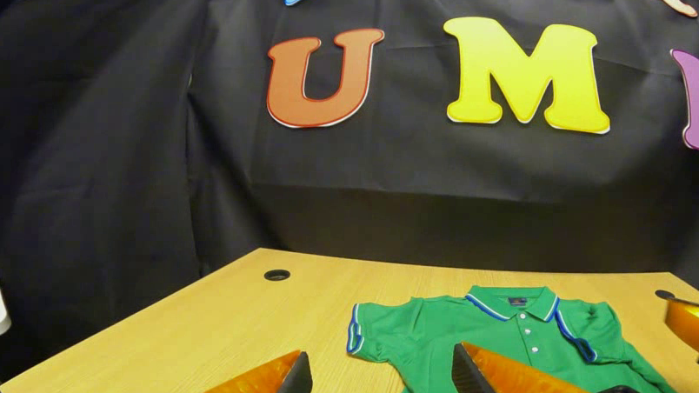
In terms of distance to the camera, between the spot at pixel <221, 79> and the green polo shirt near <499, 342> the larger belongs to the spot at pixel <221, 79>.
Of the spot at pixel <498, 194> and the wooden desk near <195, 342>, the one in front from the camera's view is the wooden desk near <195, 342>.
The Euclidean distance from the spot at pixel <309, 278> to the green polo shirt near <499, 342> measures 339 mm.
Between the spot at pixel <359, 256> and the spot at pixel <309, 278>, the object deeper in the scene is the spot at pixel <359, 256>.
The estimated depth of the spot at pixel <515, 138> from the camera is 446 mm.
